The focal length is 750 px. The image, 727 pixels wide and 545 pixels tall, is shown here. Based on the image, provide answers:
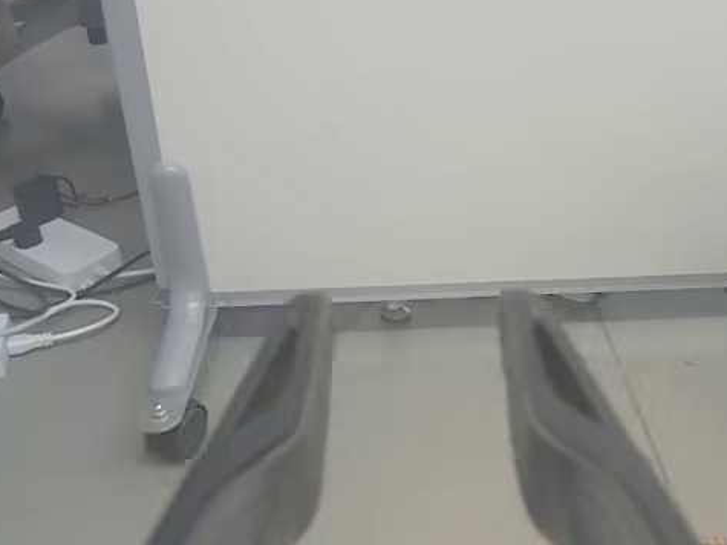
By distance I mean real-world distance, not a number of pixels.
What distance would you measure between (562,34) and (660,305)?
0.39 m

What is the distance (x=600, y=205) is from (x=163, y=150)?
1.518ft

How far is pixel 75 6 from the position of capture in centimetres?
152.0

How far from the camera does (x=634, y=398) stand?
0.79 meters

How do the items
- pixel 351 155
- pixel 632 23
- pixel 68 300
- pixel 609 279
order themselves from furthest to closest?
1. pixel 68 300
2. pixel 609 279
3. pixel 351 155
4. pixel 632 23

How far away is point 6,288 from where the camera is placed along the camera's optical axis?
3.322ft

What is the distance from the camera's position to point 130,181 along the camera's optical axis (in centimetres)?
128.8

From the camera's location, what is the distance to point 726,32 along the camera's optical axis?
69.3 centimetres

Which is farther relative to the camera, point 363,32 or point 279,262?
point 279,262

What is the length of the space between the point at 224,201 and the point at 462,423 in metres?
0.33

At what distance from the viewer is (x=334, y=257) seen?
0.84 meters

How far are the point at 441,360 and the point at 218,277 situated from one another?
264 mm

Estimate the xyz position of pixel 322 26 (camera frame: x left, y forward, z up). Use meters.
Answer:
(0.038, 0.683, 0.225)

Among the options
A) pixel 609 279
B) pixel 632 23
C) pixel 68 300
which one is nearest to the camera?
pixel 632 23

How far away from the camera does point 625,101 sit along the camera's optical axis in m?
0.73

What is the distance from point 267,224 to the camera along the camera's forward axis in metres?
0.81

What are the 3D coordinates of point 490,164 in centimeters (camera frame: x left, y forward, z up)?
(-13.2, 77.5, 11.1)

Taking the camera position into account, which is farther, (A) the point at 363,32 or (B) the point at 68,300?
(B) the point at 68,300

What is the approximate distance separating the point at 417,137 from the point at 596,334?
0.33 meters

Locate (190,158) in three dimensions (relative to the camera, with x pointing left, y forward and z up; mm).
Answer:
(171, 760, 113)

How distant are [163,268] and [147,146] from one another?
0.510 ft

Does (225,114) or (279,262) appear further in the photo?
(279,262)

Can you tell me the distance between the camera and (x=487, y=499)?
70.0cm
